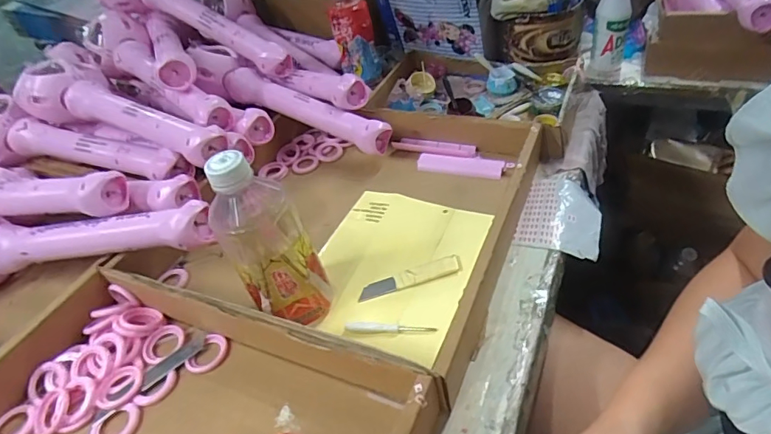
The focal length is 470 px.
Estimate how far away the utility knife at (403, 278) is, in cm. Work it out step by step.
Edges: (360, 294), (460, 261)
Real size parallel to the image plane: about 10.6 cm
Apparent size = sqrt((460 - 360)^2 + (294 - 261)^2) = 105 px
Distance = focal length * real size / apparent size = 470 * 10.6 / 105 = 47.4 cm
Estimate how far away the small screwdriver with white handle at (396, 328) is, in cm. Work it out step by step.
Edges: (344, 327), (436, 328)
Real size parallel to the image plane: about 8.5 cm
Apparent size = sqrt((436 - 344)^2 + (328 - 327)^2) = 92 px
Distance = focal length * real size / apparent size = 470 * 8.5 / 92 = 43.4 cm
